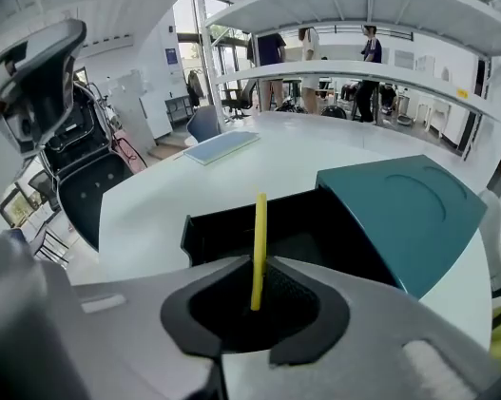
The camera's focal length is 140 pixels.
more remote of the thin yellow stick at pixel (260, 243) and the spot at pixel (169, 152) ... spot at pixel (169, 152)
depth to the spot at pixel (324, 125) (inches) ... 33
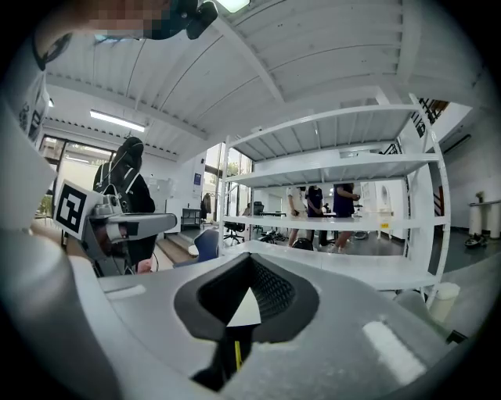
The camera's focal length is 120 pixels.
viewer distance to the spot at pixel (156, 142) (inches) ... 106
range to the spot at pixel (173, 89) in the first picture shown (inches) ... 113
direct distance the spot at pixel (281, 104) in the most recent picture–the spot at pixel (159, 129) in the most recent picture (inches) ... 109
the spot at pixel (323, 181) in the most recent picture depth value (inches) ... 43
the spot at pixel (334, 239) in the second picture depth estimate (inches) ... 99
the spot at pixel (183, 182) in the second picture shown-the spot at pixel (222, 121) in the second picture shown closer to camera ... spot at pixel (222, 121) in the second picture shown
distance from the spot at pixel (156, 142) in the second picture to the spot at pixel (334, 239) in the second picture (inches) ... 214
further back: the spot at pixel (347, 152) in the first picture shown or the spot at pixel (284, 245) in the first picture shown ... spot at pixel (347, 152) in the first picture shown
